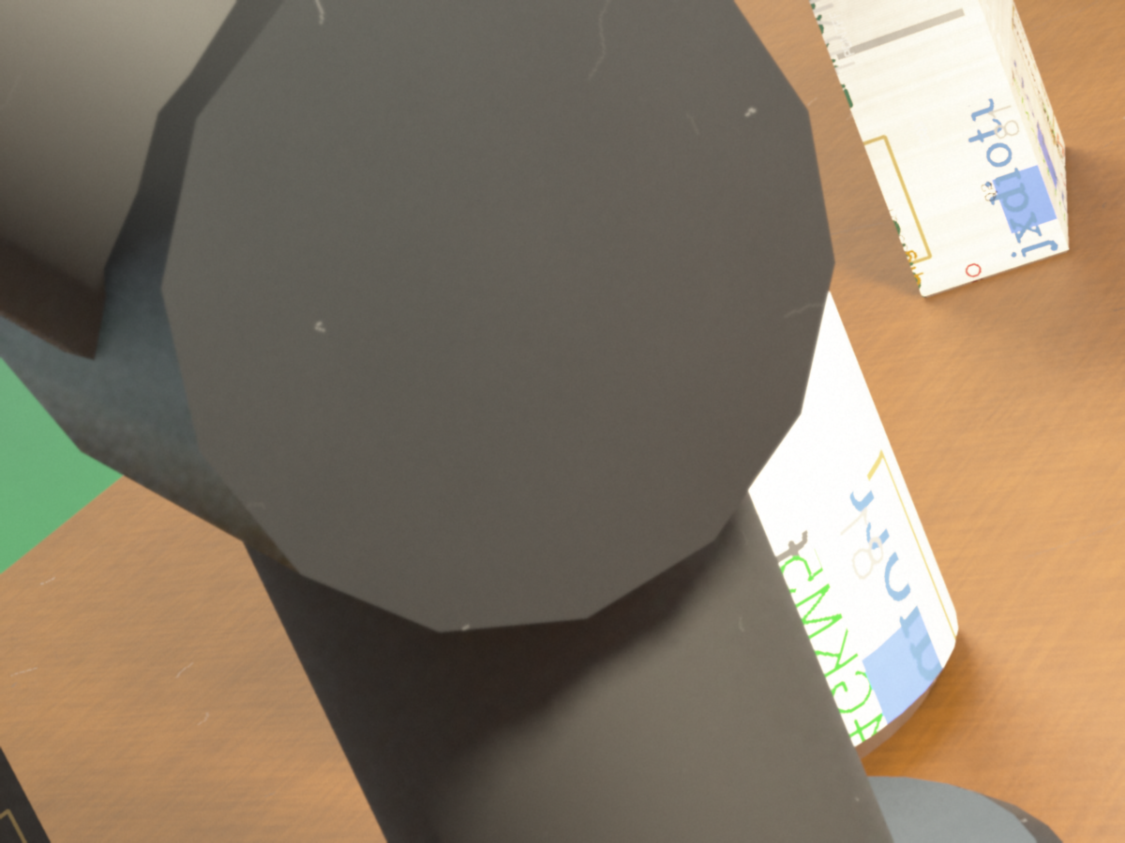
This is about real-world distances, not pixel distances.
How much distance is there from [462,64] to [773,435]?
0.192ft

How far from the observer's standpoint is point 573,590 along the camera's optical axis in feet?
1.09

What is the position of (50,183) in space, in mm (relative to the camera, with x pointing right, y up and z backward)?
(-56, 26, -317)

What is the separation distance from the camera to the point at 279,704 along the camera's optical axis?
64.4cm

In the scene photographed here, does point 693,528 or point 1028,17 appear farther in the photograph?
point 1028,17

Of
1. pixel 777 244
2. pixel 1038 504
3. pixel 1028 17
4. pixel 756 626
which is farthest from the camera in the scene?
pixel 1028 17

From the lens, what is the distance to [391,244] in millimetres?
316

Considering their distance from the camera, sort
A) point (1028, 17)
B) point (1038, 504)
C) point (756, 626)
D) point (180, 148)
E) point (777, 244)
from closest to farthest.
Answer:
point (180, 148)
point (777, 244)
point (756, 626)
point (1038, 504)
point (1028, 17)

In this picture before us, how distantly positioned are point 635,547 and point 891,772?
0.18m

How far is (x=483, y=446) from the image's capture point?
12.74 inches

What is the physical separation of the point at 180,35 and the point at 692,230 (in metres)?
0.06

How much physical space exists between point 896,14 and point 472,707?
1.236 ft

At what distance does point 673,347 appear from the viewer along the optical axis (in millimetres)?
332

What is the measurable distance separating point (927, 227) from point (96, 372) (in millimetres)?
399

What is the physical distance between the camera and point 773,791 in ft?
1.19

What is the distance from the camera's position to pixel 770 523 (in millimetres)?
493

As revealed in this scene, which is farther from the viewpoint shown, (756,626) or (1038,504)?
(1038,504)

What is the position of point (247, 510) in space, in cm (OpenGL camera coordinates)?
(-3.4, -1.0, -31.3)

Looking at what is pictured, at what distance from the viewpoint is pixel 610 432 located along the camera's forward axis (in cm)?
33.0

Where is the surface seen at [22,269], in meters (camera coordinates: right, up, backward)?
(-0.061, 0.017, -0.326)

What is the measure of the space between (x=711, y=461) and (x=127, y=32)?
0.08 metres

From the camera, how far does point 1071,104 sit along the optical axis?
81.8 cm

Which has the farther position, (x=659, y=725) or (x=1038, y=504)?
(x=1038, y=504)
